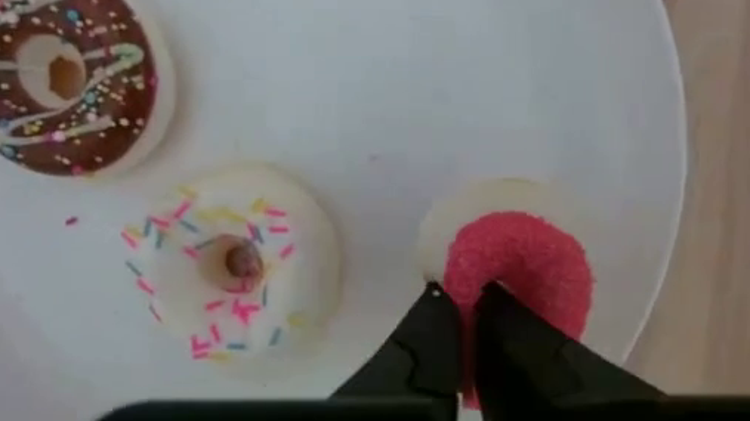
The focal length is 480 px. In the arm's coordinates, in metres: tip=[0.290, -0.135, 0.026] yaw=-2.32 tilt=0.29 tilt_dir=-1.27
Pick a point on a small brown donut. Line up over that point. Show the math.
Small brown donut: pixel (49, 70)
Going straight down, the gripper lands at: (436, 269)
Error right in the picture ≈ -0.092 m
Error up in the picture ≈ 0.051 m
Picture right, in the arm's axes = (cos(yaw), sin(yaw)) = (cos(-2.32), sin(-2.32)) = (-0.681, -0.732)
Picture up, in the arm's axes = (-sin(yaw), cos(yaw)) = (0.732, -0.681)
Move = error right × picture right + error up × picture up = -0.092 × (-0.681, -0.732) + 0.051 × (0.732, -0.681) = (0.100, 0.033) m
Target = tip + move = (0.290, -0.135) + (0.100, 0.033) = (0.390, -0.102) m
Distance to move = √(0.100² + 0.033²) = 0.105 m
Lined up already (within 0.02 m)? 0.105 ≥ 0.02, so no
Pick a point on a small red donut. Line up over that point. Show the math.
Small red donut: pixel (518, 266)
Going straight down, the gripper lands at: (436, 269)
Error right in the picture ≈ 0.010 m
Error up in the picture ≈ 0.008 m
Picture right, in the arm's axes = (cos(yaw), sin(yaw)) = (cos(-2.32), sin(-2.32)) = (-0.681, -0.732)
Picture up, in the arm's axes = (-sin(yaw), cos(yaw)) = (0.732, -0.681)
Move = error right × picture right + error up × picture up = 0.010 × (-0.681, -0.732) + 0.008 × (0.732, -0.681) = (-0.001, -0.013) m
Target = tip + move = (0.290, -0.135) + (-0.001, -0.013) = (0.289, -0.148) m
Distance to move = √((-0.001)² + (-0.013)²) = 0.013 m
Lined up already (within 0.02 m)? 0.013 < 0.02, so yes
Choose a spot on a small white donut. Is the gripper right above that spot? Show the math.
Small white donut: pixel (238, 259)
Going straight down, the gripper lands at: (436, 269)
Error right in the picture ≈ -0.051 m
Error up in the picture ≈ 0.006 m
Picture right, in the arm's axes = (cos(yaw), sin(yaw)) = (cos(-2.32), sin(-2.32)) = (-0.681, -0.732)
Picture up, in the arm's axes = (-sin(yaw), cos(yaw)) = (0.732, -0.681)
Move = error right × picture right + error up × picture up = -0.051 × (-0.681, -0.732) + 0.006 × (0.732, -0.681) = (0.039, 0.033) m
Target = tip + move = (0.290, -0.135) + (0.039, 0.033) = (0.329, -0.102) m
Distance to move = √(0.039² + 0.033²) = 0.051 m
Lined up (within 0.02 m)? 0.051 ≥ 0.02, so no
